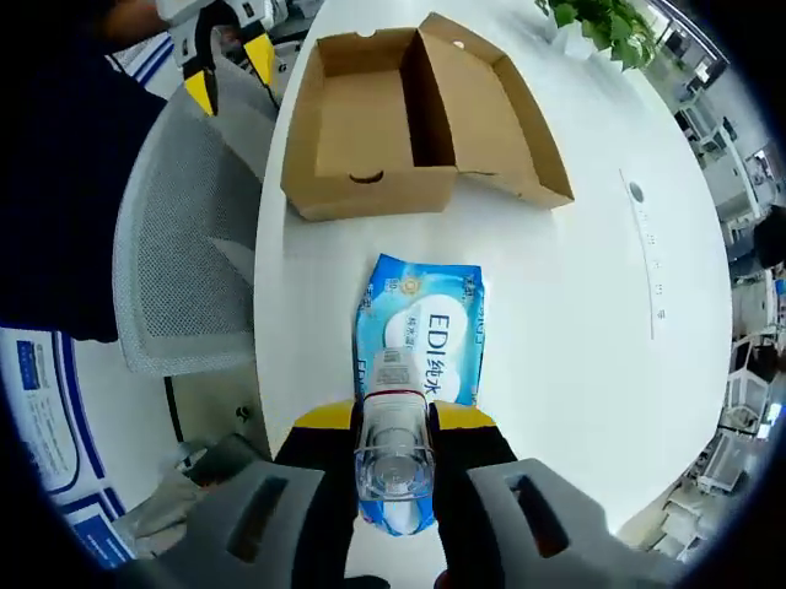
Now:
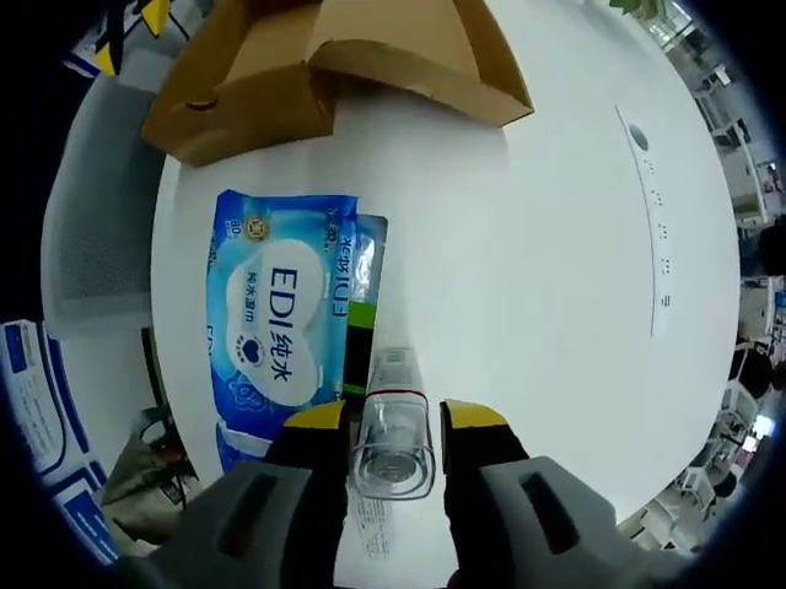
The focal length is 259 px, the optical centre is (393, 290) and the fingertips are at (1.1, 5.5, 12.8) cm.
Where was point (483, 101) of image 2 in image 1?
[550, 200]
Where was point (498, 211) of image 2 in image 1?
[552, 270]
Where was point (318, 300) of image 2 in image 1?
[463, 335]
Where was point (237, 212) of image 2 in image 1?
[395, 273]
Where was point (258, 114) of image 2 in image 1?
[402, 194]
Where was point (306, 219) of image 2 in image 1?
[449, 280]
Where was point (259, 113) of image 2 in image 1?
[403, 193]
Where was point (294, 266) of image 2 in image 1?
[446, 313]
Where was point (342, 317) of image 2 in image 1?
[479, 344]
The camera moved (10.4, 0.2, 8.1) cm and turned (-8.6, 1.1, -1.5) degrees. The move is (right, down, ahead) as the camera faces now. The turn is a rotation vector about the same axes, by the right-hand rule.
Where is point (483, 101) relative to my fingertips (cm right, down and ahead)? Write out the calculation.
Match in image 1: (550, 200)
Lens distortion: too large to triangulate
Depth by eye ≈ 13.4 cm
Right of the camera ≈ 6.1 cm
Down from the camera ≈ -12.9 cm
Offset = (right, down, depth) - fingertips = (6.1, -12.9, 13.4) - (1.1, 5.5, 12.8) = (5.0, -18.4, 0.6) cm
Would the fingertips close on that exact spot? no
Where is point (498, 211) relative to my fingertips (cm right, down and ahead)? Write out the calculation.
Match in image 1: (552, 270)
Lens distortion: too large to triangulate
Depth by eye ≈ 18.4 cm
Right of the camera ≈ 8.1 cm
Down from the camera ≈ -6.1 cm
Offset = (right, down, depth) - fingertips = (8.1, -6.1, 18.4) - (1.1, 5.5, 12.8) = (7.0, -11.6, 5.6) cm
Would the fingertips close on that exact spot? no
